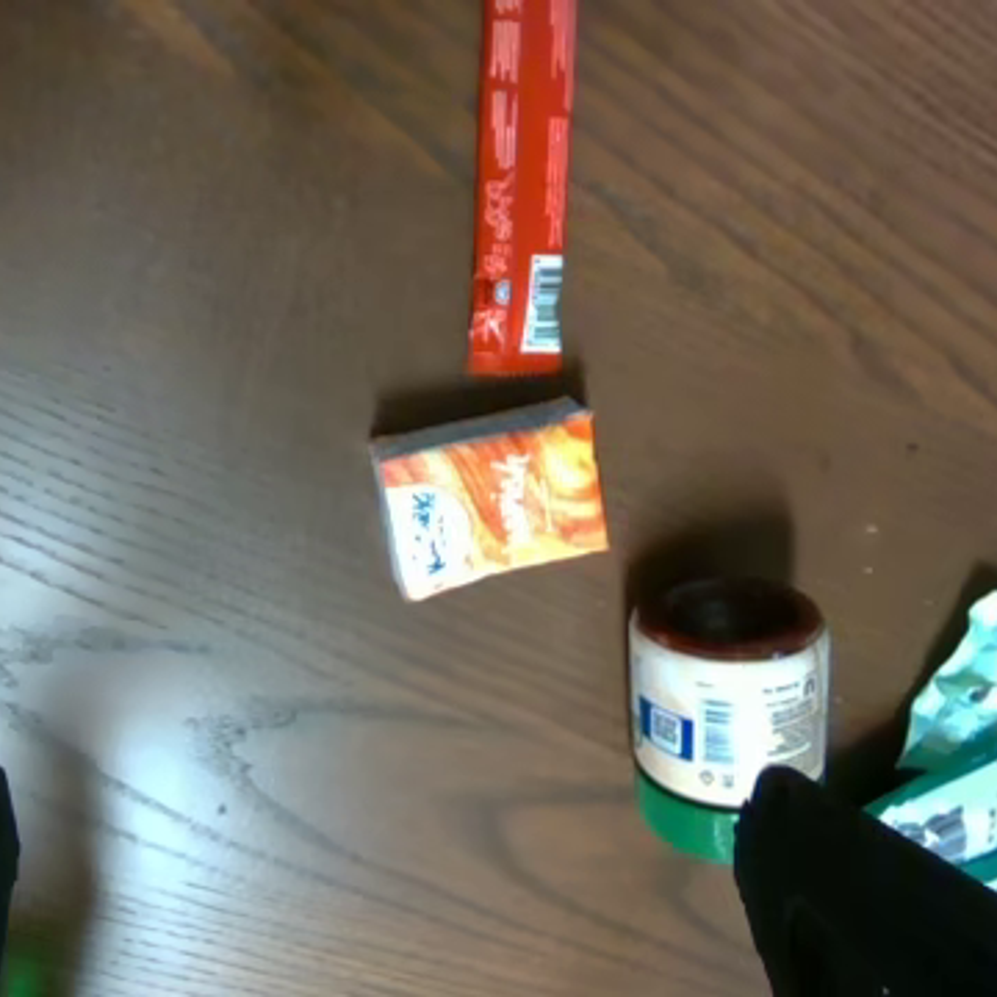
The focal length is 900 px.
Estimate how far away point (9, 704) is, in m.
0.321
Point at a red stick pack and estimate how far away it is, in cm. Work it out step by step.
Position in the image: (522, 170)
Endpoints: (478, 184), (563, 188)
Size in the image = √((563 - 478)² + (188 - 184)²) = 85 px
Real size ≈ 2.8 cm
Distance = focal length × real size / size in the image = 900 × 2.8 / 85 = 29.6 cm
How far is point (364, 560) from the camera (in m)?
0.328
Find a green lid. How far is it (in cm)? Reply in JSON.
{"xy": [685, 821], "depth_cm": 32.1}
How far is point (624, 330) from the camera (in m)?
0.320
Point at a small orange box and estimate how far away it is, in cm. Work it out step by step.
Position in the image: (494, 499)
Endpoints: (388, 522), (596, 476)
Size in the image = √((596 - 388)² + (522 - 476)²) = 213 px
Real size ≈ 7.1 cm
Distance = focal length × real size / size in the image = 900 × 7.1 / 213 = 30.0 cm
